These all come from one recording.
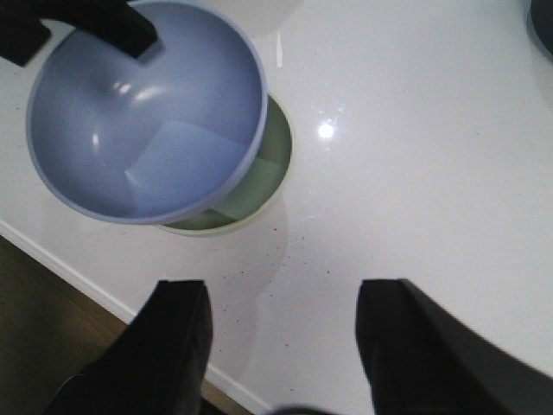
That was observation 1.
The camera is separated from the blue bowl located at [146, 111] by 29.4 cm.
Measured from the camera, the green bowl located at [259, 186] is 32.8 cm away.
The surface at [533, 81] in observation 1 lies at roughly 39.3 cm from the camera.
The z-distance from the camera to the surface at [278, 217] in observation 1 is 34.7 cm.
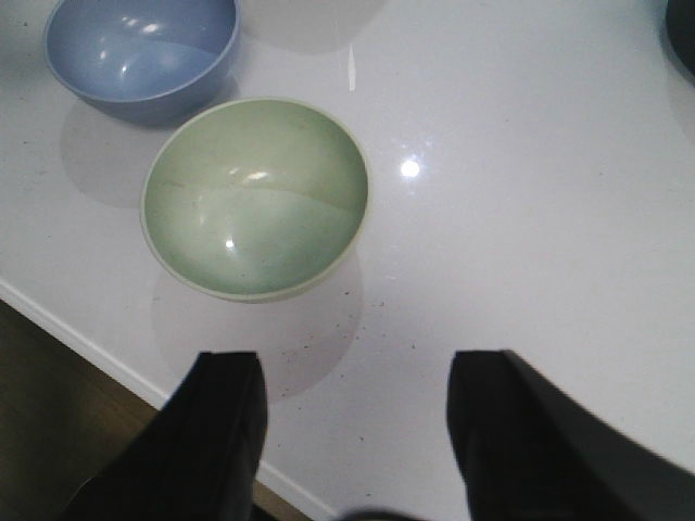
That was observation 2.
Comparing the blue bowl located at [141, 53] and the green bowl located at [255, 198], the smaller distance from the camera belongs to the green bowl.
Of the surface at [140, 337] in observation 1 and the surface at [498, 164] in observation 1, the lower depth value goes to the surface at [140, 337] in observation 1.
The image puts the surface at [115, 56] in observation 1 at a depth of 27.6 cm.
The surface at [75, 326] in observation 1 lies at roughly 98.0 cm from the camera.
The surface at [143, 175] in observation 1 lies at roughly 28.3 cm from the camera.
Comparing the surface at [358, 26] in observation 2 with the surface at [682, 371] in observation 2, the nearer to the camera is the surface at [682, 371] in observation 2.
